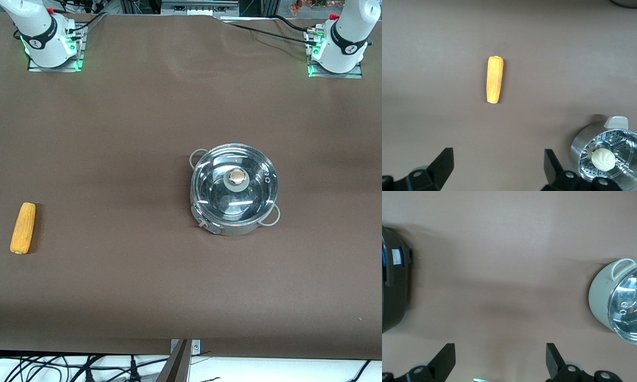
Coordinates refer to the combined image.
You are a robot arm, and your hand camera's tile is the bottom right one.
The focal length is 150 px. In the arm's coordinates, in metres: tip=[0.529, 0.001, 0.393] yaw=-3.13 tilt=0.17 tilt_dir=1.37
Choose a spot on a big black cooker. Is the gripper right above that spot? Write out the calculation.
Big black cooker: at (394, 294)
Going straight down, the gripper lands at: (511, 277)
Gap right in the picture: about -0.348 m
Gap up in the picture: about -0.028 m
Picture right, in the arm's axes = (cos(yaw), sin(yaw)) = (cos(-3.13), sin(-3.13)) = (-1.000, -0.012)
Picture up, in the arm's axes = (-sin(yaw), cos(yaw)) = (0.012, -1.000)
Move = gap right * picture right + gap up * picture up = -0.348 * (-1.000, -0.012) + (-0.028) * (0.012, -1.000) = (0.348, 0.032) m
Target = tip + move = (0.529, 0.001) + (0.348, 0.032) = (0.877, 0.033) m
Length of the move = sqrt(0.348^2 + 0.032^2) = 0.349 m
Lined up (within 0.02 m)? 0.349 >= 0.02, so no
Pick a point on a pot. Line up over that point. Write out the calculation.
Pot: at (601, 299)
Going straight down, the gripper lands at: (511, 277)
Gap right in the picture: about 0.271 m
Gap up in the picture: about -0.051 m
Picture right, in the arm's axes = (cos(yaw), sin(yaw)) = (cos(-3.13), sin(-3.13)) = (-1.000, -0.012)
Picture up, in the arm's axes = (-sin(yaw), cos(yaw)) = (0.012, -1.000)
Move = gap right * picture right + gap up * picture up = 0.271 * (-1.000, -0.012) + (-0.051) * (0.012, -1.000) = (-0.272, 0.048) m
Target = tip + move = (0.529, 0.001) + (-0.272, 0.048) = (0.257, 0.049) m
Length of the move = sqrt((-0.272)^2 + 0.048^2) = 0.276 m
Lined up before moving (within 0.02 m)? 0.276 >= 0.02, so no
